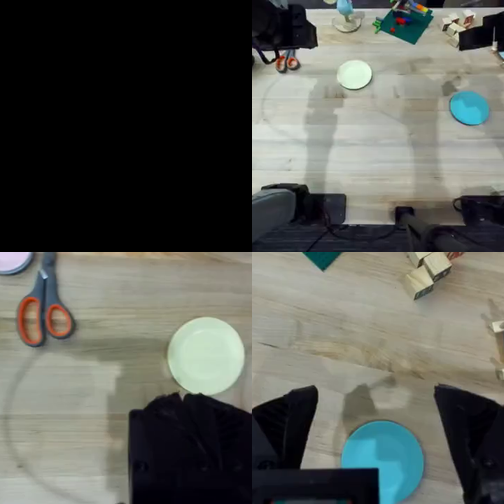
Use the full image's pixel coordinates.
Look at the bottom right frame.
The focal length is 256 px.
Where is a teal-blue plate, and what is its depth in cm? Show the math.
Position in the image: (382, 455)
Endpoints: (355, 430), (416, 487)
Size in the image = sqrt((416 - 355)^2 + (487 - 430)^2) = 83 px
Physical size: about 11.5 cm
Distance from the camera = focal length * physical size / size in the image = 256 * 11.5 / 83 = 35.5 cm
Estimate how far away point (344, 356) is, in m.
0.378
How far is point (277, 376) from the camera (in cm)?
37.9
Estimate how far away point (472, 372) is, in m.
0.371
